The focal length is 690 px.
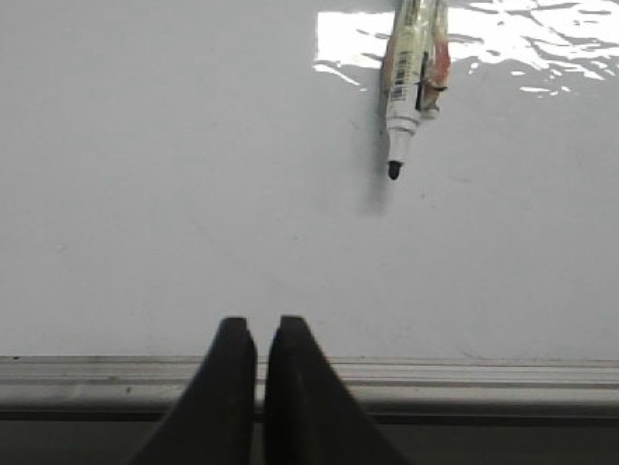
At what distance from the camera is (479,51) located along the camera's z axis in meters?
0.328

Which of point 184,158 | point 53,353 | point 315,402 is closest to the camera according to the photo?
point 315,402

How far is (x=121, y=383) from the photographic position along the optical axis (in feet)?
0.925

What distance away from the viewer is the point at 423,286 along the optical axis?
0.987 feet

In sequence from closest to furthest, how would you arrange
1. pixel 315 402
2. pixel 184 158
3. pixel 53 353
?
1. pixel 315 402
2. pixel 53 353
3. pixel 184 158

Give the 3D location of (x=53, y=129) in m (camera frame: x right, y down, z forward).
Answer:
(-0.117, -0.047, 0.307)

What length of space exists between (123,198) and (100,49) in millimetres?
75

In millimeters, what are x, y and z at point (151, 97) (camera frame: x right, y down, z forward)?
(-73, -63, 313)

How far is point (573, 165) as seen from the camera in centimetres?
31.6

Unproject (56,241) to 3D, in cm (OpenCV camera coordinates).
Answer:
(-11.0, 0.4, 29.6)

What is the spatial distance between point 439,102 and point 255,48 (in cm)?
9.0

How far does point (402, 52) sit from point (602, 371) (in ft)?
0.507

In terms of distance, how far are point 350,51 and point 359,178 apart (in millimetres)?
64

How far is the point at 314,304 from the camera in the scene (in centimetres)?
29.7

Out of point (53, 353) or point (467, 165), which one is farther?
point (467, 165)

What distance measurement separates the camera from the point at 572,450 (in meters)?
0.306

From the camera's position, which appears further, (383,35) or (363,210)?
(383,35)

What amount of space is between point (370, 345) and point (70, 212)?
141 mm

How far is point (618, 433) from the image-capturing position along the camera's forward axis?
0.979ft

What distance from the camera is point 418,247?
0.304 meters

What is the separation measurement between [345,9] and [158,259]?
0.490ft

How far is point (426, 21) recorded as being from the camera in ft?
0.987

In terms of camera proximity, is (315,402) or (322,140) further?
(322,140)
